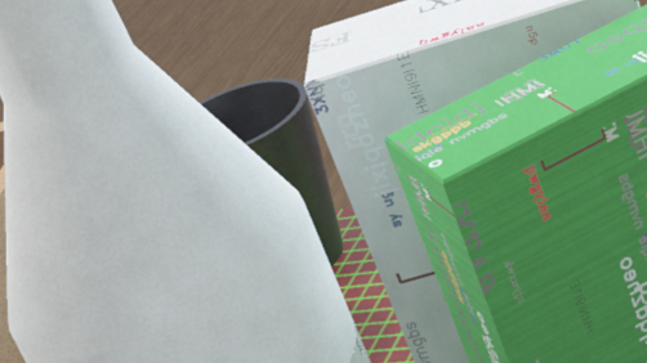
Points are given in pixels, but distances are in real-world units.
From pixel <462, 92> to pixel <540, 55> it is 1 in.
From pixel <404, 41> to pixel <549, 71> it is 2 in.
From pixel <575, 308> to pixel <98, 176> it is 5 in.
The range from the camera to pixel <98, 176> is 16 in.
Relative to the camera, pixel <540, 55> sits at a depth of 19 in.
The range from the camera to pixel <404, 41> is 20 in.
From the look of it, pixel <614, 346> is 18 in from the camera.
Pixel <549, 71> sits 18 in from the camera.
